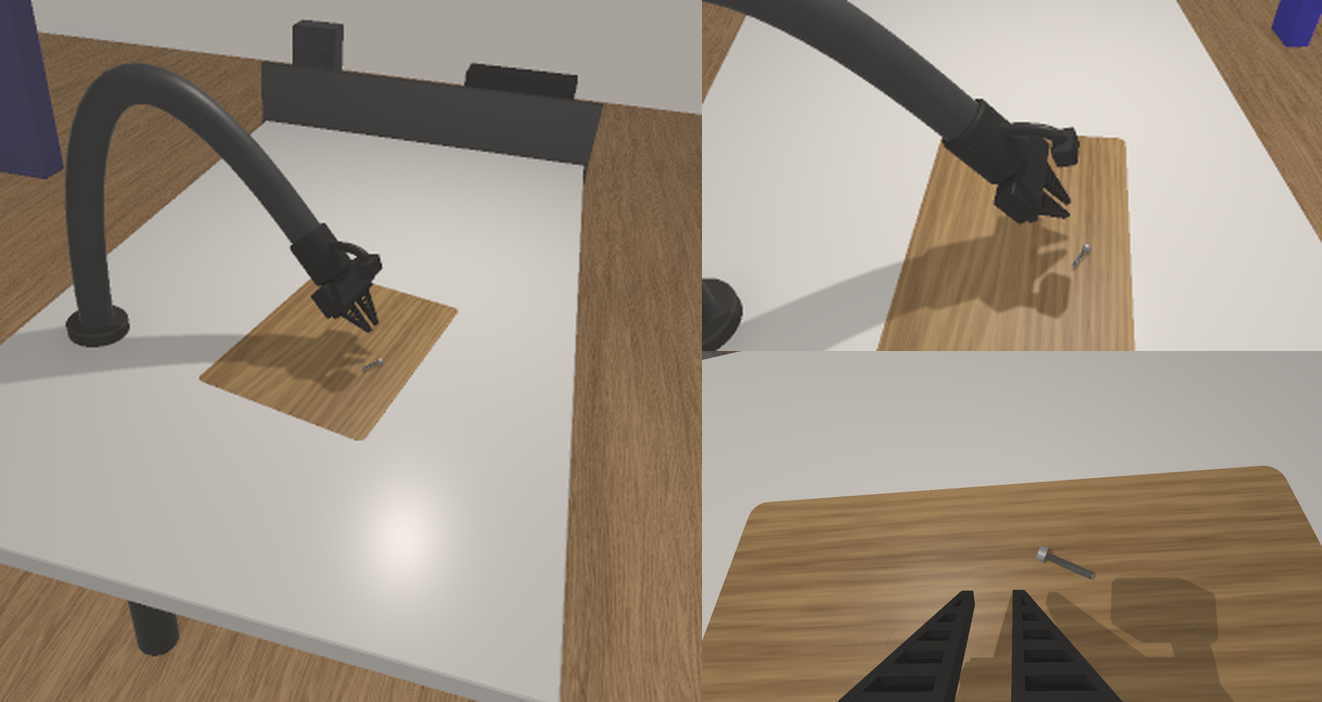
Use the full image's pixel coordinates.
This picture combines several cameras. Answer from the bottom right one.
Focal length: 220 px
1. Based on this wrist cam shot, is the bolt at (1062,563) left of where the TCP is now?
No
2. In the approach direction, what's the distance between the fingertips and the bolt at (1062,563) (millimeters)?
38 millimeters
